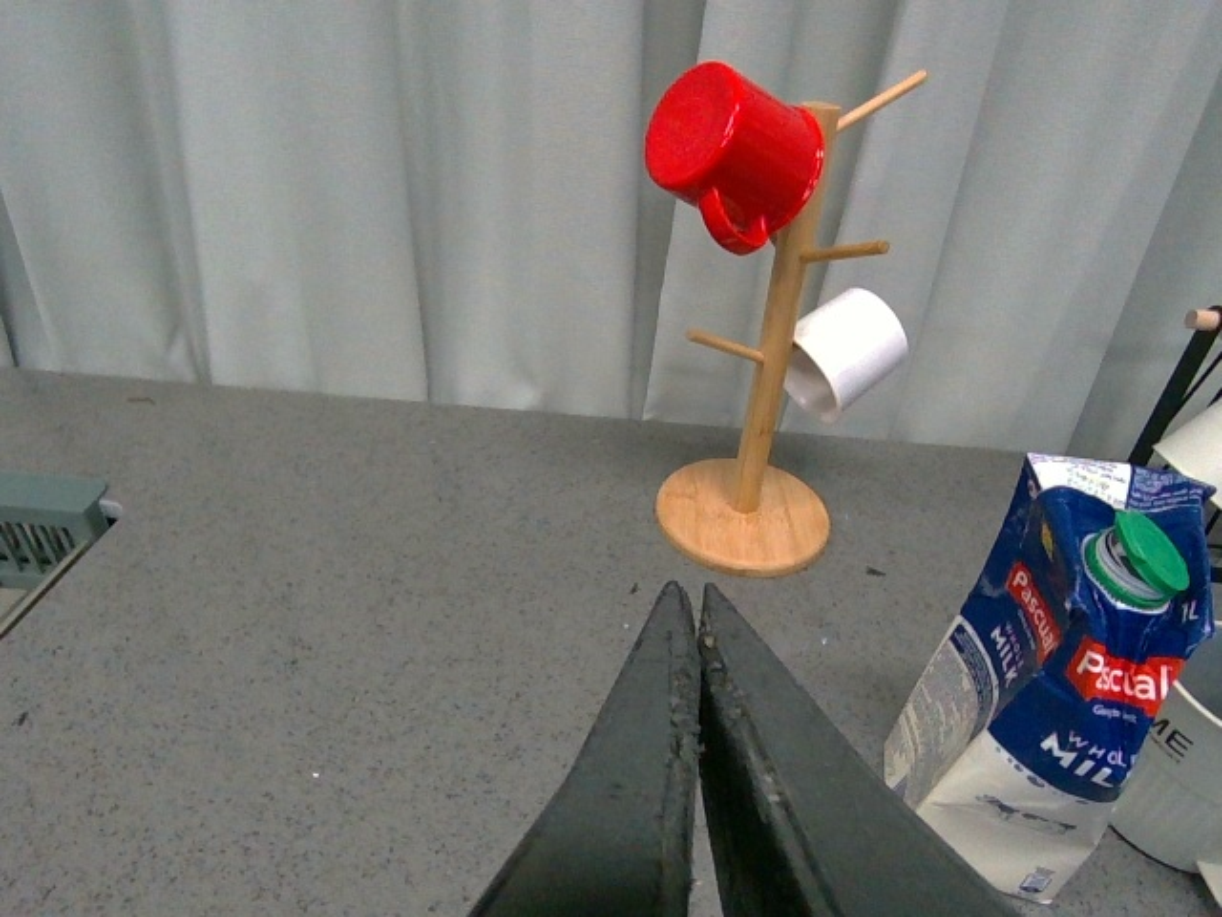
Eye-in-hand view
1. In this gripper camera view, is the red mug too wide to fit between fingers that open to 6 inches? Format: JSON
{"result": false}
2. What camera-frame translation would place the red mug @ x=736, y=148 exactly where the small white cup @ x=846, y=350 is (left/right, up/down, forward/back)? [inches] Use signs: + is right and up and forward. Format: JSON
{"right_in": 3.6, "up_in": -3.1, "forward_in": 4.7}
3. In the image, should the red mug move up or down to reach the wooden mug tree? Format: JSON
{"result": "down"}
